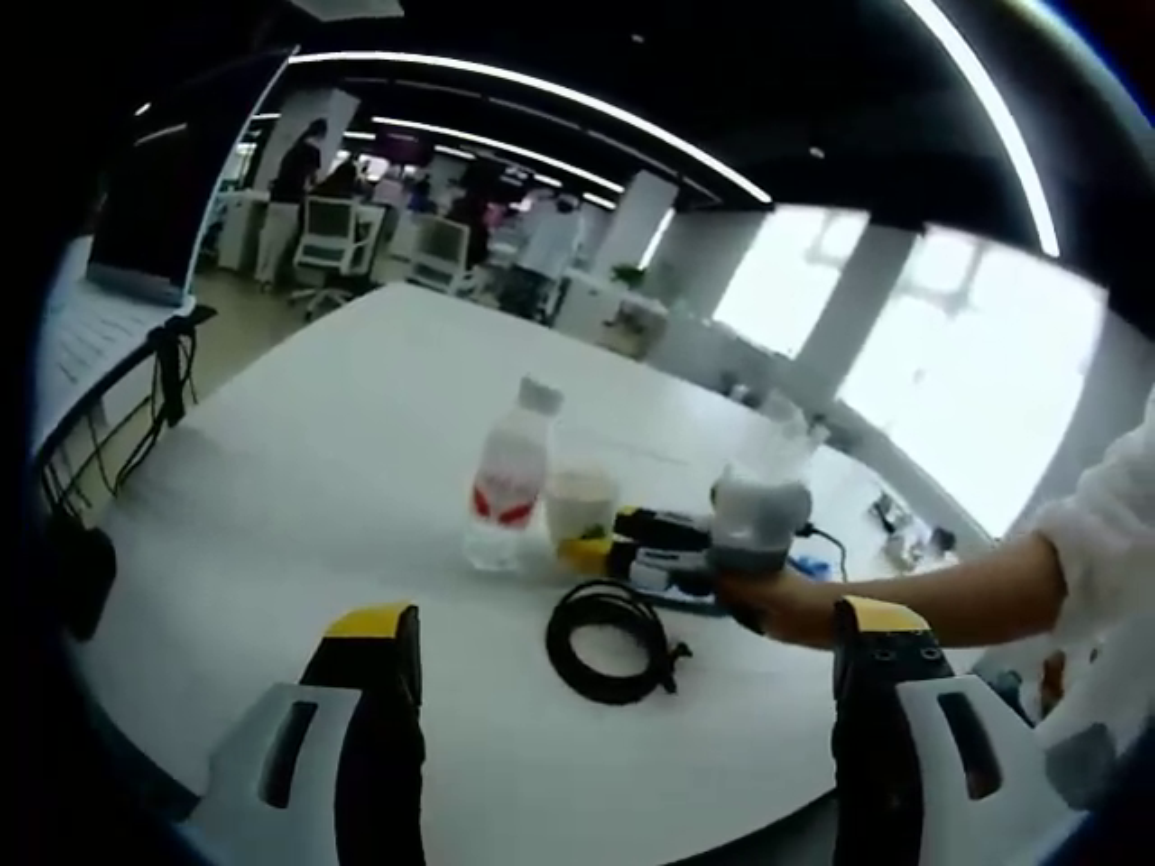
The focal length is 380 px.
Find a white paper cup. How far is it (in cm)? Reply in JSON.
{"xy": [580, 495], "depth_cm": 32.1}
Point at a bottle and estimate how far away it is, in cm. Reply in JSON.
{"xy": [515, 455], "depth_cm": 26.0}
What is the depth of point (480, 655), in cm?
23.9
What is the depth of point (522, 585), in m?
0.315
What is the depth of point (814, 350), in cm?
304.9
